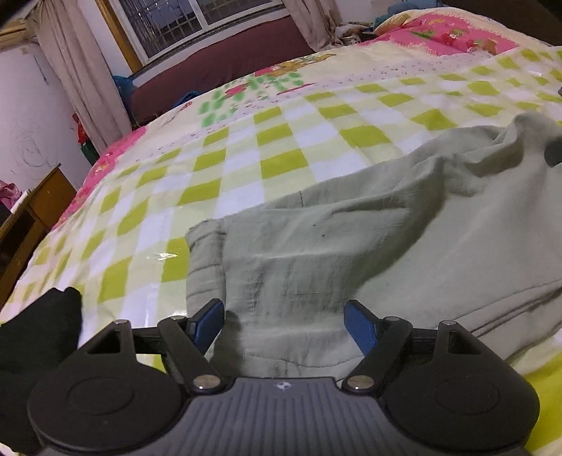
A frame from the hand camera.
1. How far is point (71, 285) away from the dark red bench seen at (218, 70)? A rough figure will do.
79 inches
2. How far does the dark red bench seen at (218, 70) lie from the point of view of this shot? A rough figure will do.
67 inches
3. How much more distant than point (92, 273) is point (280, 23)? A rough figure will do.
48 inches
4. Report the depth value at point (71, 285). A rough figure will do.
12 inches
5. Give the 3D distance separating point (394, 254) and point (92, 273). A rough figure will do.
14 inches
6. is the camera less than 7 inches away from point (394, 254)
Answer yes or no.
yes
